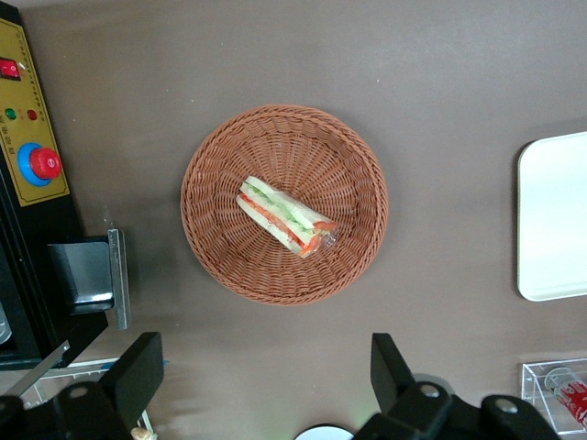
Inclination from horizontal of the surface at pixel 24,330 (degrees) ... 6
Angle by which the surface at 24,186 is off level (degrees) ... 90
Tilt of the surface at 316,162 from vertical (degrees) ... 86
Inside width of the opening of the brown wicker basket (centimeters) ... 27.3
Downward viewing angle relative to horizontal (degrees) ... 73
